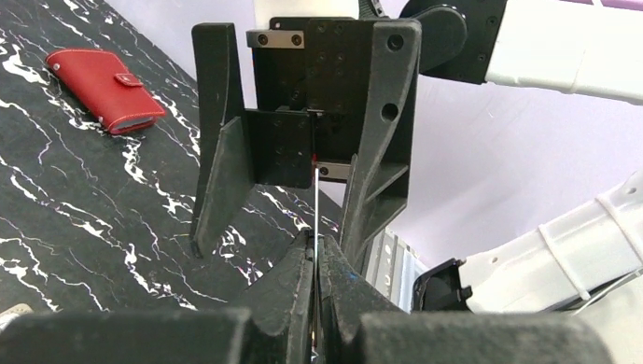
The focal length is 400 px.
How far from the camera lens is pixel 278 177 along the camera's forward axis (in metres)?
0.249

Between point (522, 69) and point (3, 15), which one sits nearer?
point (522, 69)

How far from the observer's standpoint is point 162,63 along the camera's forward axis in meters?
0.596

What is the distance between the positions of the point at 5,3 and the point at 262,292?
55.1cm

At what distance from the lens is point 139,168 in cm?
41.8

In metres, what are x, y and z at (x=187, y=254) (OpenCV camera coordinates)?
(-0.128, 0.069, 0.383)

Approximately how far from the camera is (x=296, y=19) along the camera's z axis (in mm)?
210

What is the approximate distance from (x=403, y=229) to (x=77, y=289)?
1.690 ft

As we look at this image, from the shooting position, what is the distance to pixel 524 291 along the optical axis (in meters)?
0.342

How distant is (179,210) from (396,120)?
0.961 feet

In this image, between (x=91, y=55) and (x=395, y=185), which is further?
(x=91, y=55)

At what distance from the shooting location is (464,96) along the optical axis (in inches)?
22.79

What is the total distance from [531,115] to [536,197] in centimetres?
13.3

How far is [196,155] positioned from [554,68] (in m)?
0.387

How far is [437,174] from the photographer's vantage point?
0.637 metres

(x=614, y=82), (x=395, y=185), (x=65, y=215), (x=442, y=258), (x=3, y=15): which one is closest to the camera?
(x=395, y=185)

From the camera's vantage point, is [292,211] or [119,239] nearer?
[119,239]

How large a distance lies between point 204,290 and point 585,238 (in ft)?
1.074

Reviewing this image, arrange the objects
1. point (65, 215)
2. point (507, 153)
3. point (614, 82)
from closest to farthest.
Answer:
point (614, 82)
point (65, 215)
point (507, 153)

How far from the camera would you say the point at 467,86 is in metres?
0.572

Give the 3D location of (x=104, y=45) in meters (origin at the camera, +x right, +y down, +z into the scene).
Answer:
(-0.283, -0.178, 0.528)

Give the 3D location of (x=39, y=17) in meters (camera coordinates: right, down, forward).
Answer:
(-0.334, -0.195, 0.479)

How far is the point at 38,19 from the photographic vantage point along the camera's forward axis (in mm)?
474
